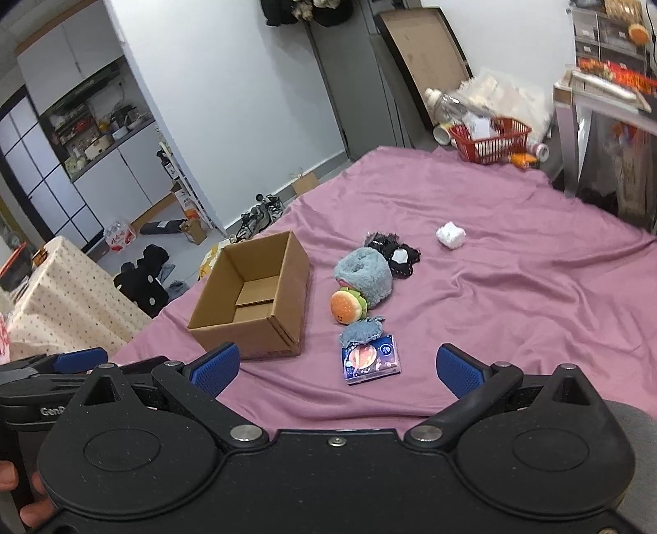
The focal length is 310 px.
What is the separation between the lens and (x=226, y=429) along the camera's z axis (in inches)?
2.21

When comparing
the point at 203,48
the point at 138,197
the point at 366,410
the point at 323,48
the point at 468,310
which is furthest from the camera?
the point at 138,197

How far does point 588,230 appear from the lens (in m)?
0.39

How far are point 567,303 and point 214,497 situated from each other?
0.44 m

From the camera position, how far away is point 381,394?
1.114ft

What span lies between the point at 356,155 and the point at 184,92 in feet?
3.47

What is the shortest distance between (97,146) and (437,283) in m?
2.57

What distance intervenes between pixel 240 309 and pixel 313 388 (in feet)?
0.77

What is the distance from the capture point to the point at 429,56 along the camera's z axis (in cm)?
77.6

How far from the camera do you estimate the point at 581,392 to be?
62 millimetres

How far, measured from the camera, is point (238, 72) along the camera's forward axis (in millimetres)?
1188

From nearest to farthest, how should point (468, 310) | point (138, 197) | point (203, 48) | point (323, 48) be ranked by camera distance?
point (468, 310), point (203, 48), point (323, 48), point (138, 197)

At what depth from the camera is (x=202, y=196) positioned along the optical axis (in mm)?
1448

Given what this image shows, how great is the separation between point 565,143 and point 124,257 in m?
2.51

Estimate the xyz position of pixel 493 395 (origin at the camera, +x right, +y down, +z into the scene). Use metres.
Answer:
(0.041, 0.033, 0.069)

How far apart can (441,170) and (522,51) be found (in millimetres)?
596

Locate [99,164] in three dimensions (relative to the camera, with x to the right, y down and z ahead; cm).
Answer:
(-183.8, -82.6, 173.2)

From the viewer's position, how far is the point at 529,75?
2.268 feet

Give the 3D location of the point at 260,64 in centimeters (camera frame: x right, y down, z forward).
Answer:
(-37.8, -102.5, 122.8)

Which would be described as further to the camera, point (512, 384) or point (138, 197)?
point (138, 197)

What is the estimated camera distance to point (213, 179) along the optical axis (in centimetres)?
138.0

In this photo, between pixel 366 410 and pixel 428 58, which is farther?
pixel 428 58

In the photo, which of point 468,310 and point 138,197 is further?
point 138,197
